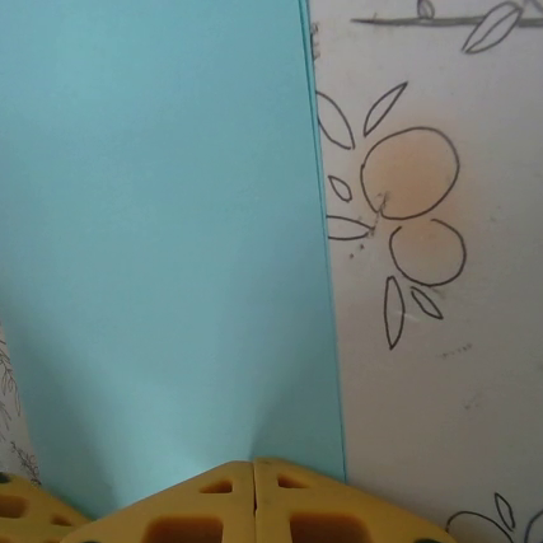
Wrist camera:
* **move to the blue paper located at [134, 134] in tool frame:** left by 2.2 centimeters, then up by 6.0 centimeters, then forward by 2.1 centimeters
